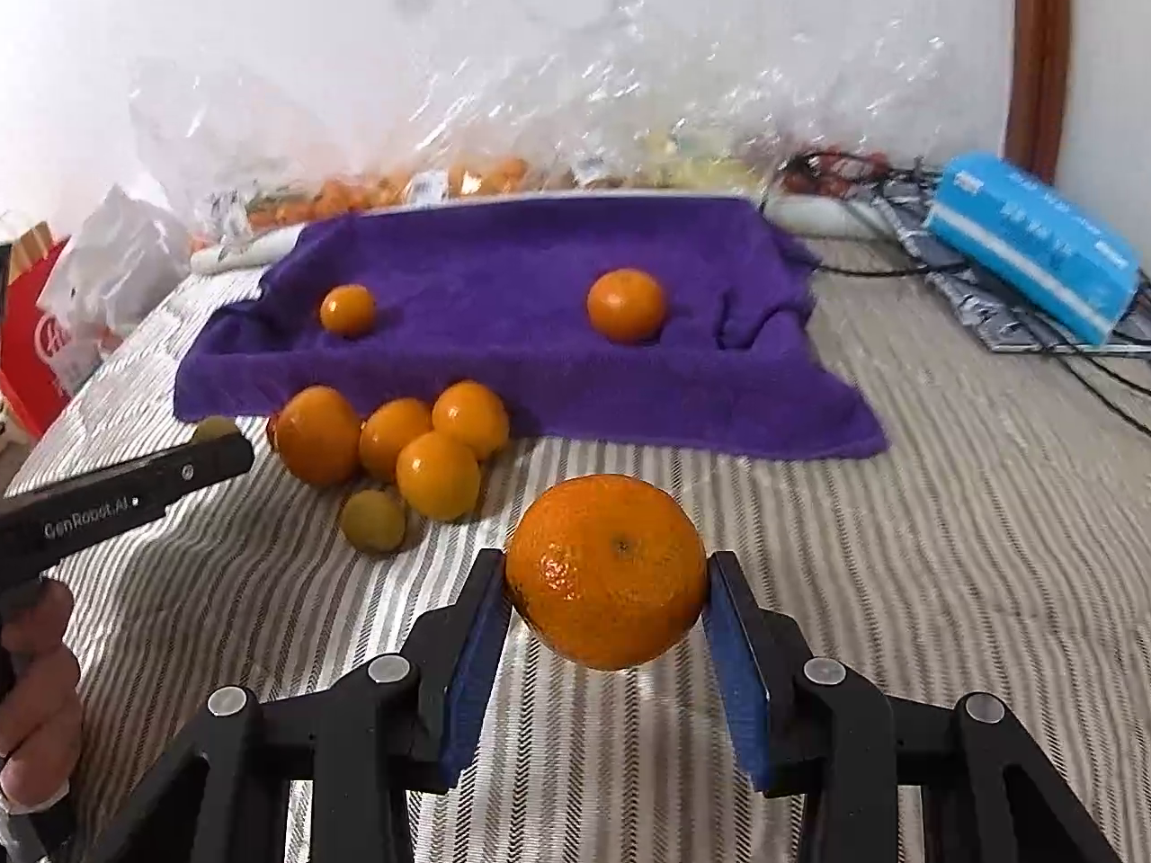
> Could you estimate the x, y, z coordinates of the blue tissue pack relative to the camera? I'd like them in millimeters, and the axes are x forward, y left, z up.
[279, -254, 139]
